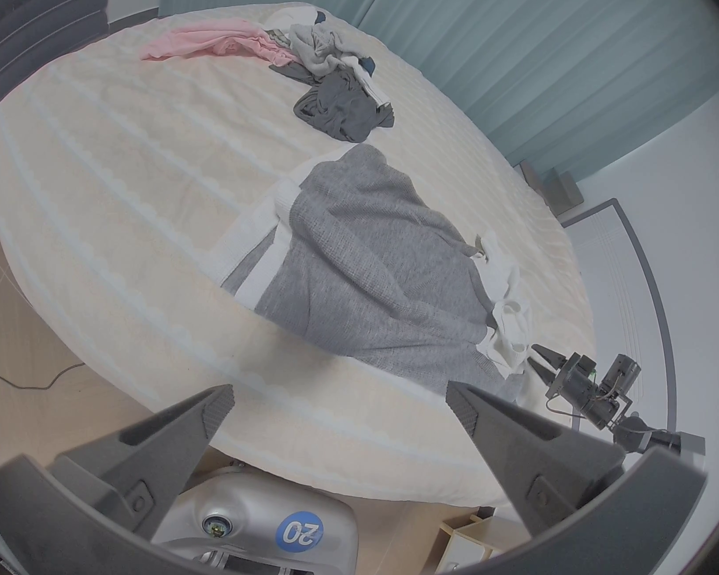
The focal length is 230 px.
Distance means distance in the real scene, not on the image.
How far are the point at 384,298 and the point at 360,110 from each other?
34.5 cm

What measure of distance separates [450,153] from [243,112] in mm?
577

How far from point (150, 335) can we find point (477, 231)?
2.069 ft

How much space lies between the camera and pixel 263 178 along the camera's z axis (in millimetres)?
266

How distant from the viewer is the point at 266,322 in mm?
227

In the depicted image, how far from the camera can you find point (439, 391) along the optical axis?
31.3 centimetres

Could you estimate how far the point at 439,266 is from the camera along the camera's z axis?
1.230ft

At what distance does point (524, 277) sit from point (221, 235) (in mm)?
735

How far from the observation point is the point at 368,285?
0.263 meters

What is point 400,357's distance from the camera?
292mm

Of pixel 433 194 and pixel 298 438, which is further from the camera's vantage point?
pixel 433 194

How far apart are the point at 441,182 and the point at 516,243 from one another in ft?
1.170

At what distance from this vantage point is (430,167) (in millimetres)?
503

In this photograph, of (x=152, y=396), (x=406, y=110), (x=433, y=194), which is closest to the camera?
(x=152, y=396)

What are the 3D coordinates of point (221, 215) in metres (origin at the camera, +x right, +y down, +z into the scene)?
(-0.158, -0.082, 0.226)

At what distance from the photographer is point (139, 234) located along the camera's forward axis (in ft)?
0.563

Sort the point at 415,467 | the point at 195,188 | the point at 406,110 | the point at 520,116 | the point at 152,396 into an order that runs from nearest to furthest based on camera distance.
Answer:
1. the point at 152,396
2. the point at 195,188
3. the point at 415,467
4. the point at 406,110
5. the point at 520,116

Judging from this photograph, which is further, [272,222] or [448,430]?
[448,430]

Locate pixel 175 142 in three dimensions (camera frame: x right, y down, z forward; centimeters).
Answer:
(-24.1, -19.1, 20.9)

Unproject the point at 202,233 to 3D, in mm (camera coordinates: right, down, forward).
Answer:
(-170, -58, 210)

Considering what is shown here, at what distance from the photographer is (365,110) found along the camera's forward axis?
36.0 cm

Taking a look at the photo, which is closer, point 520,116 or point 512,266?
point 512,266

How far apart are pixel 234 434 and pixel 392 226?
343 millimetres
